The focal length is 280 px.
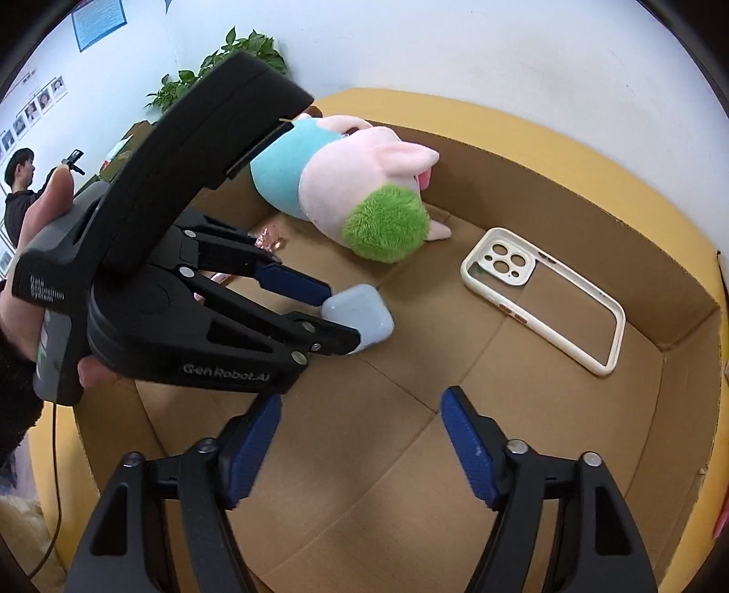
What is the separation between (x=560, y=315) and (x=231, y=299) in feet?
0.725

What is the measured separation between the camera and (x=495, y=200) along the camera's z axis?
20.7 cm

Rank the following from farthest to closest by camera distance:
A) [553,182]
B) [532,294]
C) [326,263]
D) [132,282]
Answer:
[326,263] > [532,294] > [553,182] > [132,282]

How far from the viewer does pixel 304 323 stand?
0.439ft

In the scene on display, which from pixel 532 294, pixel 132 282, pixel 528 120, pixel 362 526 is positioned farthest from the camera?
pixel 528 120

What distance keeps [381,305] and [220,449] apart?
0.136 m

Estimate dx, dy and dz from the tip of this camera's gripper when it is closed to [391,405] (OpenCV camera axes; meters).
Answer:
(0.018, 0.020, 0.040)

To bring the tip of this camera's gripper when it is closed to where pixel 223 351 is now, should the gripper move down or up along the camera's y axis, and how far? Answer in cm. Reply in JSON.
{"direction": "up", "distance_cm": 2.5}

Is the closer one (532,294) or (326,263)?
(532,294)

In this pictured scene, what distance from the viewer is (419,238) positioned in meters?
0.184

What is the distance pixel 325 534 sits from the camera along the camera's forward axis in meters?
0.128

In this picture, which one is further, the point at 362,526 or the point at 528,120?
the point at 528,120

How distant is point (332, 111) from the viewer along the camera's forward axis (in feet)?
1.728

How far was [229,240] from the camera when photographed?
145mm

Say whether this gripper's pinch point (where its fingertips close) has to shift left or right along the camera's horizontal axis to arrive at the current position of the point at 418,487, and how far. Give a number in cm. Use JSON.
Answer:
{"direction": "right", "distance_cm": 3.2}

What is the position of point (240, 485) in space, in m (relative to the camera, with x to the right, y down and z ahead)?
(-0.035, 0.050, 0.066)

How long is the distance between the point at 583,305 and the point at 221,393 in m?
0.298

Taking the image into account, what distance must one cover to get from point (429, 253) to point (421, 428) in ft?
0.470

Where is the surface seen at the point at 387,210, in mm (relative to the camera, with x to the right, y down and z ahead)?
(17, -66, 169)

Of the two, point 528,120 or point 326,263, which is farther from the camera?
point 528,120

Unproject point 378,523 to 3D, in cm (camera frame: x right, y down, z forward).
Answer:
(1.0, 12.1, 13.0)

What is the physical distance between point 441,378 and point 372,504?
91mm

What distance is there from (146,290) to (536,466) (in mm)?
134

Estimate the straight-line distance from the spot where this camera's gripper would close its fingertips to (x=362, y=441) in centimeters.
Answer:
5.1

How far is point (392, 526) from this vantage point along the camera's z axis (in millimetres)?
127

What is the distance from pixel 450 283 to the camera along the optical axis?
211 mm

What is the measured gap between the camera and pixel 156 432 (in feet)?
0.567
